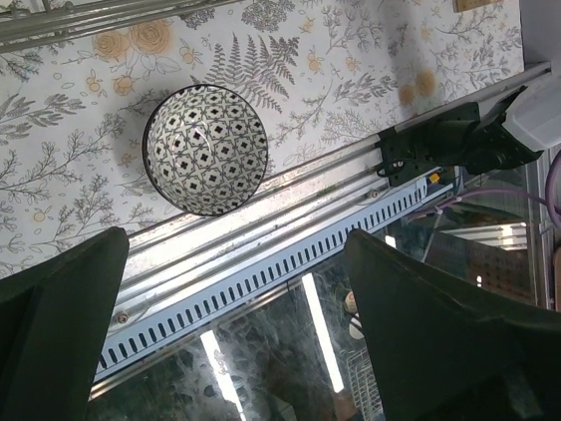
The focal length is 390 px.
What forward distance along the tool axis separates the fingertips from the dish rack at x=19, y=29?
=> Close to 10.7 cm.
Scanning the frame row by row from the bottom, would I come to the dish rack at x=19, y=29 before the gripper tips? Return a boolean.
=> False.
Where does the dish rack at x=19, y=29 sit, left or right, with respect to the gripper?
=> The dish rack at x=19, y=29? left.
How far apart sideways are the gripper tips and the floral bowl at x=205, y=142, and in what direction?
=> Maybe 3.0 cm to the left.
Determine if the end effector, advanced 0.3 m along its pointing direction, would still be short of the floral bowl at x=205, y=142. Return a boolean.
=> false
